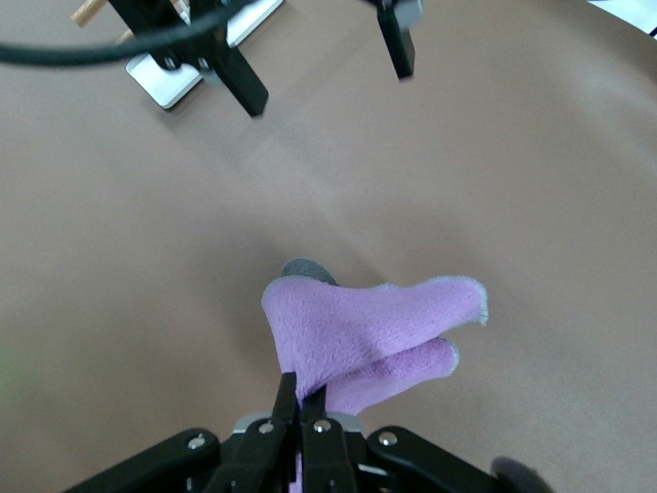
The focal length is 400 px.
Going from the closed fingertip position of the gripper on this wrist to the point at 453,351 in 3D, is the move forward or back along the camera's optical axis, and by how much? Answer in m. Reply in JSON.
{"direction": "forward", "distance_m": 0.031}

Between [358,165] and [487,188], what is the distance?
6.06 inches

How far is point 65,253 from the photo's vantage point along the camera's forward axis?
21.39 inches

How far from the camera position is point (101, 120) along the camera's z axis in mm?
586

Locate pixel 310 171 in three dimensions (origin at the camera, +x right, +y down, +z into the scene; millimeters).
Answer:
(-26, -98, 504)

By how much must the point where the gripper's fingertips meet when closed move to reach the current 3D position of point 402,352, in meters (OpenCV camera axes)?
(0.043, -0.013, 0.013)

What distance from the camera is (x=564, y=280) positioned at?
0.423 meters

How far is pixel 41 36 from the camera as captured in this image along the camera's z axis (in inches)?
25.65

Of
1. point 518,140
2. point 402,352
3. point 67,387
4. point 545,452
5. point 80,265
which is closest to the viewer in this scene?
point 402,352

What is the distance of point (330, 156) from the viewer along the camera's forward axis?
50.3 cm

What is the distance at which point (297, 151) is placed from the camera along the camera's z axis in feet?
1.685

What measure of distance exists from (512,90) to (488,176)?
0.115 m

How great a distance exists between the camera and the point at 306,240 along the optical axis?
484 mm

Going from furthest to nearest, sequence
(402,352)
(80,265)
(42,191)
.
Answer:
1. (42,191)
2. (80,265)
3. (402,352)

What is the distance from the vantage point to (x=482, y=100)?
483mm

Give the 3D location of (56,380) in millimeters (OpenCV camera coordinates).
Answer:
(-349, 168, 500)

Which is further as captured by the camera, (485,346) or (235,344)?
(235,344)

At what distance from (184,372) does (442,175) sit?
0.388 metres

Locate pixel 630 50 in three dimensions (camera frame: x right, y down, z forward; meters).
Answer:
(0.351, -0.231, 0.461)

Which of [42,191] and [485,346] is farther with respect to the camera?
[42,191]

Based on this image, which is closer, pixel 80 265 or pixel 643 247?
pixel 643 247

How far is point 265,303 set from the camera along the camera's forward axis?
0.170m

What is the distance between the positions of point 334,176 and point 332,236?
0.256ft

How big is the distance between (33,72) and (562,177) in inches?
31.16

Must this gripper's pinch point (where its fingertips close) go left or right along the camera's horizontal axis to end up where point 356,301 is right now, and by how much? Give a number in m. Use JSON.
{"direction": "right", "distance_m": 0.022}

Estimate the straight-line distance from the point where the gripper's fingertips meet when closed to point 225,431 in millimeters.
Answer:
340

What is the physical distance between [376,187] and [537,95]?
0.222 m
